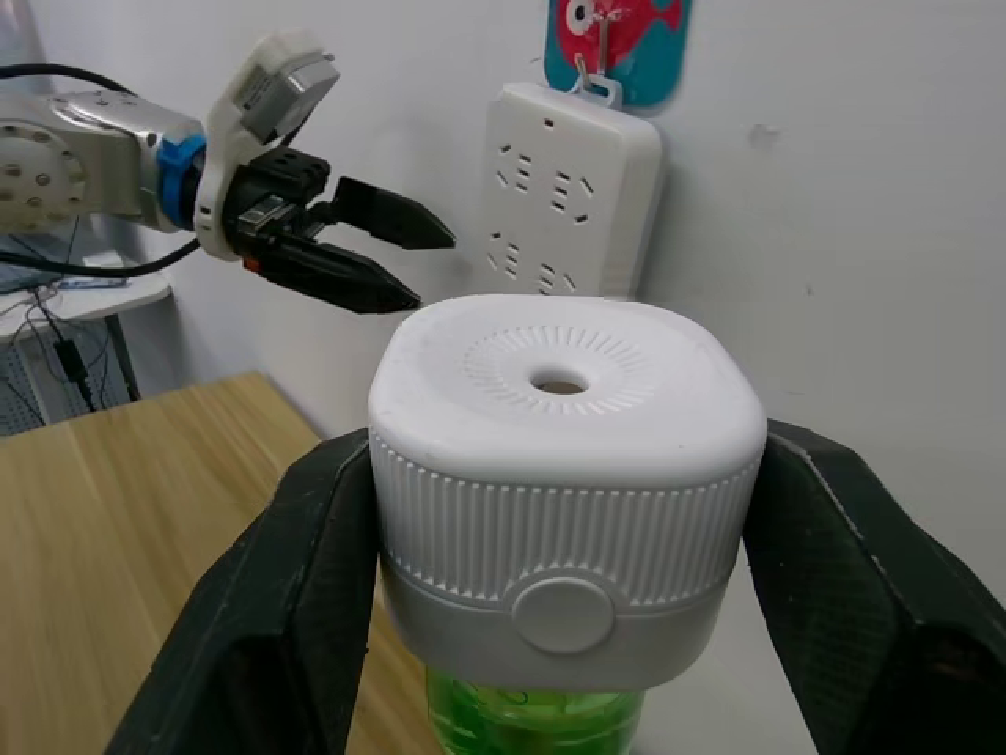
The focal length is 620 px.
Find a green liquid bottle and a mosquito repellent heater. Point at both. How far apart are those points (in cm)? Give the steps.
Green liquid bottle: pixel (535, 716), depth: about 9.0 cm
Mosquito repellent heater: pixel (565, 447), depth: about 7.2 cm
Offset in the image plane: about 4.2 cm
Depth offset = 9.0 - 7.2 = 1.8 cm
Straight-line distance = sqrt(offset in the image plane^2 + depth offset^2) = sqrt(4.2^2 + 1.8^2) = 4.6 cm
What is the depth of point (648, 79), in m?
0.24
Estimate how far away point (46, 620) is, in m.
0.41
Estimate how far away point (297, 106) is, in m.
0.28
